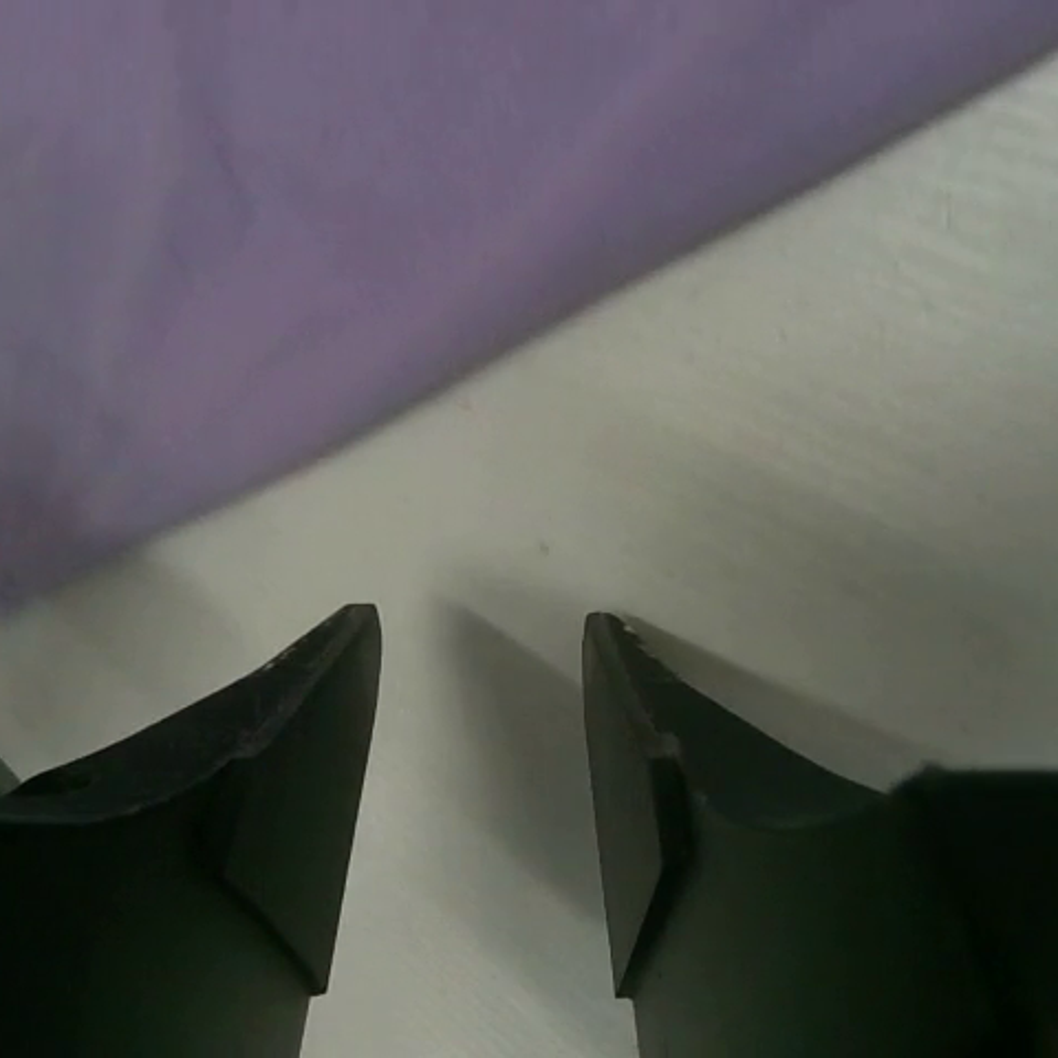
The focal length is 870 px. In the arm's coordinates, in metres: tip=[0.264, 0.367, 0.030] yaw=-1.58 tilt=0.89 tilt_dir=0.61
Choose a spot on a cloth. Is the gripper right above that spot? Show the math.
Cloth: pixel (153, 243)
Spot straight below the gripper: (519, 621)
Offset right in the picture ~ -0.104 m
Offset up in the picture ~ 0.073 m
Picture right, in the arm's axes = (cos(yaw), sin(yaw)) = (cos(-1.58), sin(-1.58)) = (-0.009, -1.000)
Picture up, in the arm's axes = (-sin(yaw), cos(yaw)) = (1.000, -0.009)
Move = offset right * picture right + offset up * picture up = -0.104 * (-0.009, -1.000) + 0.073 * (1.000, -0.009) = (0.074, 0.103) m
Target = tip + move = (0.264, 0.367) + (0.074, 0.103) = (0.338, 0.470) m
Distance to move = sqrt(0.074**2 + 0.103**2) = 0.127 m
Lined up (within 0.02 m)? 0.127 >= 0.02, so no
